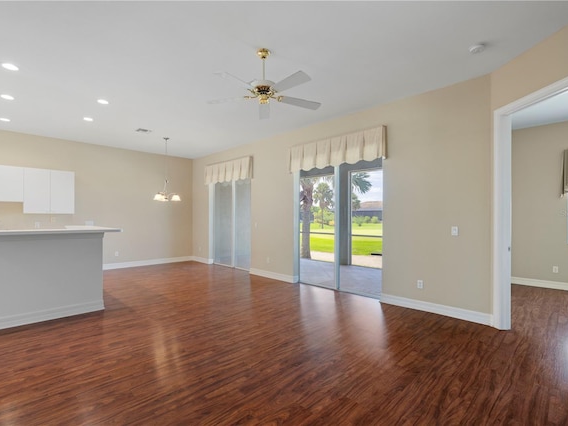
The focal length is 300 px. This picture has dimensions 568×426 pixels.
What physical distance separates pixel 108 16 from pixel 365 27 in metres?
2.20

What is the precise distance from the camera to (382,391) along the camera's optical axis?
227cm

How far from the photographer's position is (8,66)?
3.25 meters

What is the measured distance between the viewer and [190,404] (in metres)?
2.07

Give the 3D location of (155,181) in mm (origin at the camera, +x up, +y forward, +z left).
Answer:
(858, 7976, 3508)

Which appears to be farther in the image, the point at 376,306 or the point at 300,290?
the point at 300,290

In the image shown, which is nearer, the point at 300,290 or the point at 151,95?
the point at 151,95

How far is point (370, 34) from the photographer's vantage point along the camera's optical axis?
9.06 ft

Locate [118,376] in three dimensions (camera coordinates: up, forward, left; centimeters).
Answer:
(-135, 241, 137)

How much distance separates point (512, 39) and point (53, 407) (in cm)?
488

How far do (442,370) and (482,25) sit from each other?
3.02 meters

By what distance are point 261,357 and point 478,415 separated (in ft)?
5.56

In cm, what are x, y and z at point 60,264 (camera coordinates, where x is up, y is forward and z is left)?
(-67, 376, 290)

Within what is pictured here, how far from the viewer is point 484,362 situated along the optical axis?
8.91 ft

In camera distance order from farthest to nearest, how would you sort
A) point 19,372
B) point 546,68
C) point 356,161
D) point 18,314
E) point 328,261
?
point 328,261 > point 356,161 > point 18,314 > point 546,68 > point 19,372

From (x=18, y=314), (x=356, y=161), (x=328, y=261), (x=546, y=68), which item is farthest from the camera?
(x=328, y=261)

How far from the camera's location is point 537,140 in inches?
221

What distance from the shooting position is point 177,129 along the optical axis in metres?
5.77

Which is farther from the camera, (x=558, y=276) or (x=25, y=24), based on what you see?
(x=558, y=276)

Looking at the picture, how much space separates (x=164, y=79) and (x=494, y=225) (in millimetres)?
4323

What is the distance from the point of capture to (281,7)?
237cm

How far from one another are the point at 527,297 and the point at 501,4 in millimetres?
4479

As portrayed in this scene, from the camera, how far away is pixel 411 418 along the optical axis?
1.97 metres
